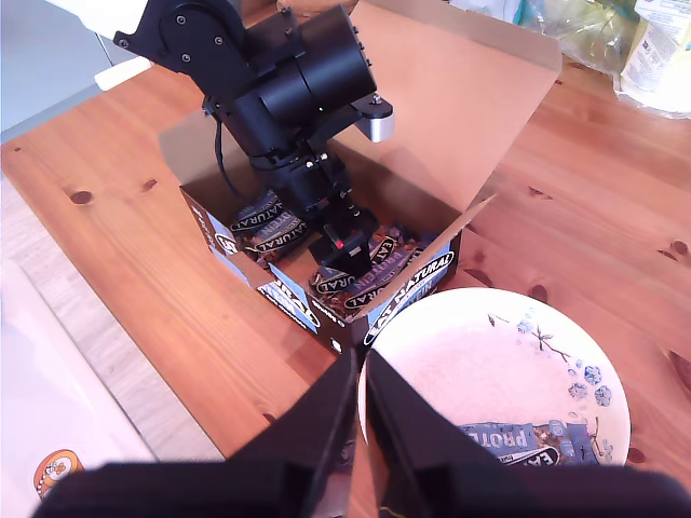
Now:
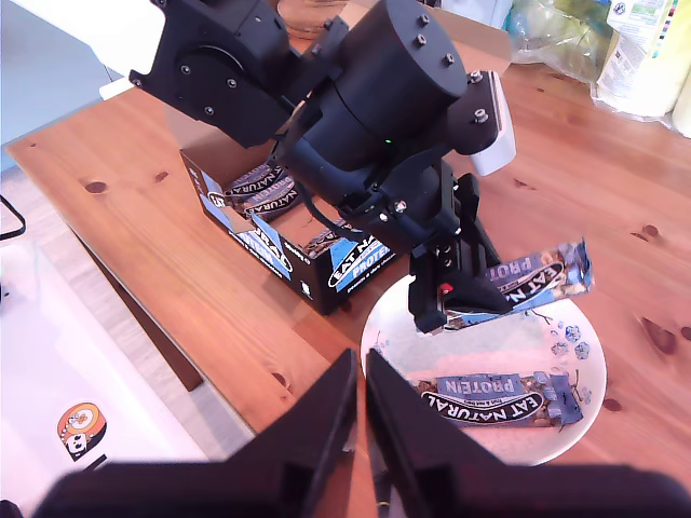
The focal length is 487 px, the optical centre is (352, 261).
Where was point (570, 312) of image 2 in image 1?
[590, 351]
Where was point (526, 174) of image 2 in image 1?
[541, 181]
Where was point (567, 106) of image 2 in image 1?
[588, 100]
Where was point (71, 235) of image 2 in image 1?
hidden
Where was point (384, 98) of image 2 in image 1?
moved
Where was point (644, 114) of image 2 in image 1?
[672, 111]
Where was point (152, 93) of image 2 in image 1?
moved
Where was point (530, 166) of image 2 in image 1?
[546, 172]
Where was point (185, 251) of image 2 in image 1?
[173, 271]
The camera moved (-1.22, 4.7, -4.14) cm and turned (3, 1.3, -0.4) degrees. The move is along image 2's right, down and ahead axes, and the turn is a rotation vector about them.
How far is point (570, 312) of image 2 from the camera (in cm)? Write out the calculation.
Match in image 1: (590, 351)
Lens distortion: small
Without the rotation = (590, 351) rotated by (-3, -1.3, 0.4) degrees = (578, 378)
Parallax in y = 378 − 312 = 66 px
Pixels from centre = 378 − 261 = 117 px
Depth = (focal length × move down − pixels from centre × move ahead) ÷ parallax = (487 × 4.7 − 117 × (-4.14)) ÷ 66 = (2288.9 − (-484.38)) ÷ 66 = 2773.28 ÷ 66 = 42.0 cm
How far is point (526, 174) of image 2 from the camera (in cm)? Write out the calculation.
Match in image 1: (541, 181)
Lens distortion: small
Without the rotation = (541, 181) rotated by (-3, -1.3, 0.4) degrees = (528, 209)
Parallax in y = 209 − 174 = 35 px
Pixels from centre = 209 − 261 = -52 px
Depth = (focal length × move down − pixels from centre × move ahead) ÷ parallax = (487 × 4.7 − (-52) × (-4.14)) ÷ 35 = (2288.9 − 215.28) ÷ 35 = 2073.62 ÷ 35 = 59.2 cm
